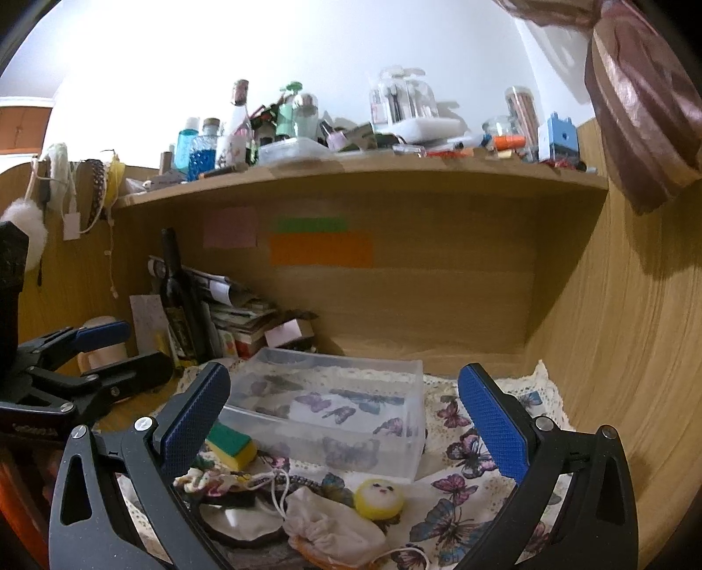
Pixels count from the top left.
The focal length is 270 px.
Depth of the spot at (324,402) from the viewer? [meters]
0.401
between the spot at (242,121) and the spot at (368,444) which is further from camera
spot at (242,121)
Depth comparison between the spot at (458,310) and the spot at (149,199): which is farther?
spot at (458,310)
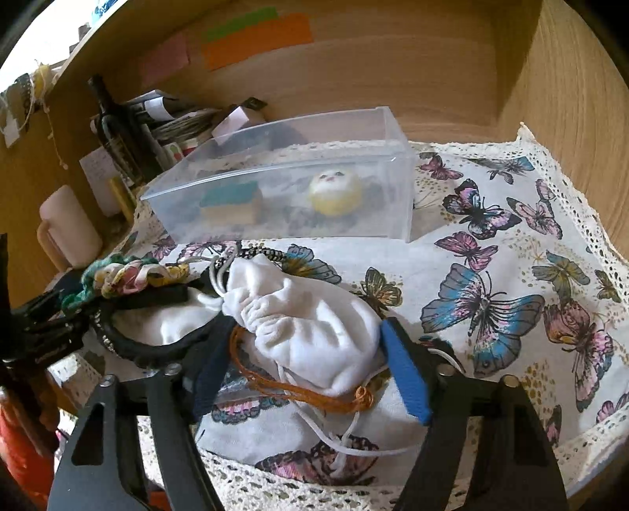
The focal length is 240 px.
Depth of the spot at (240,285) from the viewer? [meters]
0.108
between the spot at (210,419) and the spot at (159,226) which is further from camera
spot at (159,226)
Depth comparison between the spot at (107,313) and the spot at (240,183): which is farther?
spot at (240,183)
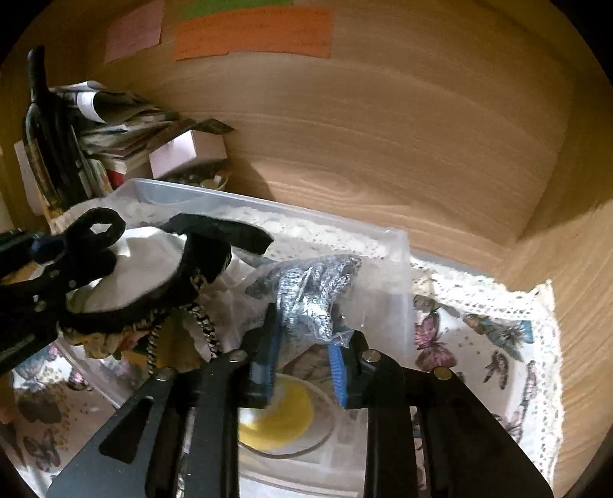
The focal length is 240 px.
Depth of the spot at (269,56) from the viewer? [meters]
0.191
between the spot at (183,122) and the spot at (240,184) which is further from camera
spot at (240,184)
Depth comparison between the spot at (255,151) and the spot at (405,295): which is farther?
spot at (255,151)
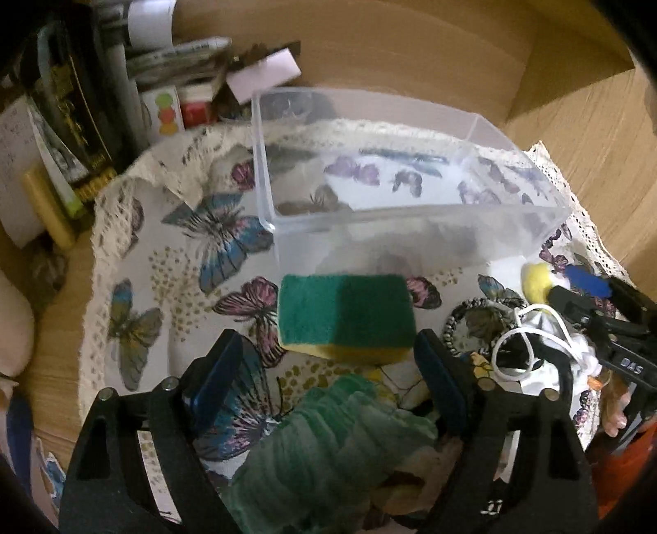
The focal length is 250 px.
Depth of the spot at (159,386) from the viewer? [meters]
0.062
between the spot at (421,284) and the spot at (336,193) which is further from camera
spot at (336,193)
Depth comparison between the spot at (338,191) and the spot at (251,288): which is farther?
spot at (338,191)
